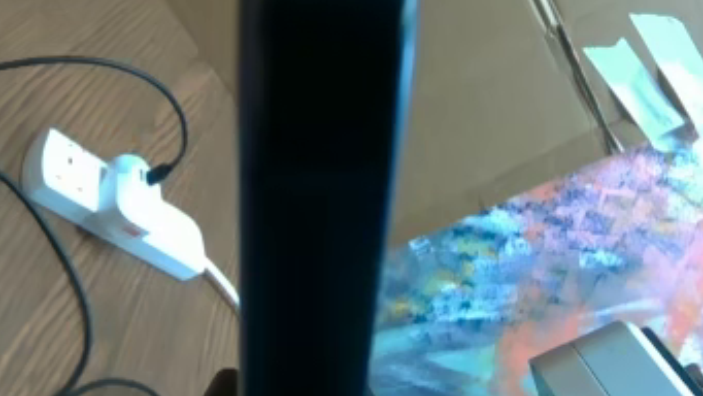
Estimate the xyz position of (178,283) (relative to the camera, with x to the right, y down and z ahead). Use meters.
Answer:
(-0.167, 0.082, 0.632)

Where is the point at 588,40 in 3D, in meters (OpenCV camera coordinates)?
(0.316, -0.214, 0.940)

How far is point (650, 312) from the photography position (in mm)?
1197

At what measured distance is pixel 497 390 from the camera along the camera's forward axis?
4.258ft

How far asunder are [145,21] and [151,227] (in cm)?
37.6

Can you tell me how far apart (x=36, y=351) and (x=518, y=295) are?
0.899m

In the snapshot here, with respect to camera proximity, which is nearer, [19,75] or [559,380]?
[559,380]

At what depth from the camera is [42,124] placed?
54.1 centimetres

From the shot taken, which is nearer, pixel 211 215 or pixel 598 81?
pixel 211 215

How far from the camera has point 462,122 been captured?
0.996 metres

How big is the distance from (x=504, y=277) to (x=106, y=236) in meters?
0.775

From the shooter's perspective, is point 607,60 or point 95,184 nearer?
point 95,184

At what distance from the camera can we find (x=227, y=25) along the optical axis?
916 millimetres

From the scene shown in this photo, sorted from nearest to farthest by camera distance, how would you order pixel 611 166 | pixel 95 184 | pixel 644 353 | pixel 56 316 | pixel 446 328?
pixel 644 353
pixel 56 316
pixel 95 184
pixel 611 166
pixel 446 328

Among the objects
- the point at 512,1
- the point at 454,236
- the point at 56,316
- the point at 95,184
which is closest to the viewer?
the point at 56,316

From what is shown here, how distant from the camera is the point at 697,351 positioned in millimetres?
1234

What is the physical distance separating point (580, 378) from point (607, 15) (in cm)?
87.1

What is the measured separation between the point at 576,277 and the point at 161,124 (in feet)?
2.463

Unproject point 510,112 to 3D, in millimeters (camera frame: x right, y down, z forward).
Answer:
(223, -123, 990)

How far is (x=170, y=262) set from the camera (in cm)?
60.9

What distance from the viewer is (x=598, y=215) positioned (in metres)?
1.104

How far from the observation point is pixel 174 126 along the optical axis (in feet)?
2.488

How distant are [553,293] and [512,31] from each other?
0.475 metres
